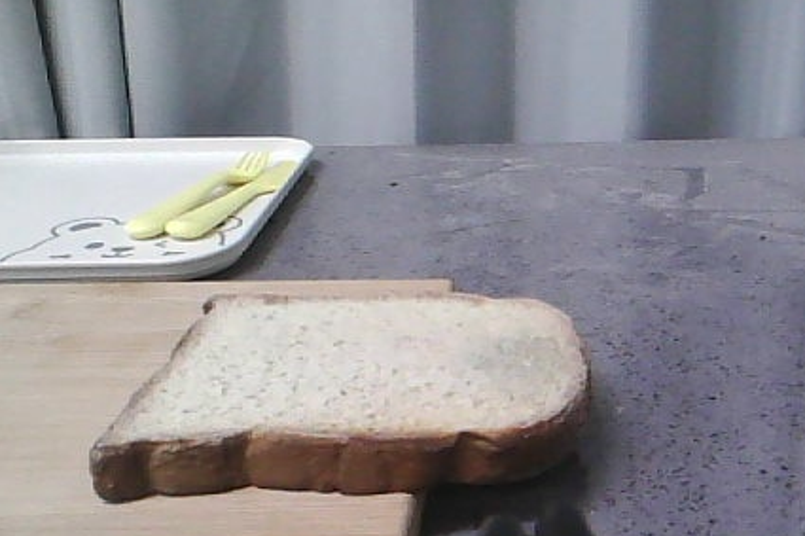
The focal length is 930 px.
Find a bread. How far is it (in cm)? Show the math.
Position in the image: (296, 394)
Endpoints: (129, 400), (587, 385)
Apparent size = √((587 − 129)² + (400 − 385)²) = 458 px
Physical size ≈ 13.8 cm
Distance = focal length × physical size / apparent size = 930 × 13.8 / 458 = 28.0 cm
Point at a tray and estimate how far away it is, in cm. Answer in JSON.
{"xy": [23, 207], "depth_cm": 57.0}
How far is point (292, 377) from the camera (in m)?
0.294
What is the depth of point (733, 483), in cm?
29.4
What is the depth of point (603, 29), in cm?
72.0
